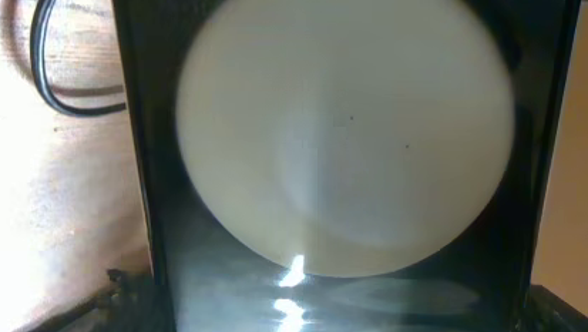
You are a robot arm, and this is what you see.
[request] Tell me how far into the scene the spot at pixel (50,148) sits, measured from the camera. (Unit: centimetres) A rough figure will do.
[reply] 25 cm
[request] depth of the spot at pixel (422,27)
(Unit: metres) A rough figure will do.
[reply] 0.07 m
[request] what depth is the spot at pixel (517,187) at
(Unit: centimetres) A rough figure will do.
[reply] 8 cm
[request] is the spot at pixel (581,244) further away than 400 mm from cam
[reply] yes
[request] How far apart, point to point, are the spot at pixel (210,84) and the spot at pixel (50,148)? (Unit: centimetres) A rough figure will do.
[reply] 21 cm
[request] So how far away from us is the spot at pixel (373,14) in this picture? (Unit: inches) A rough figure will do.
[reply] 3 in
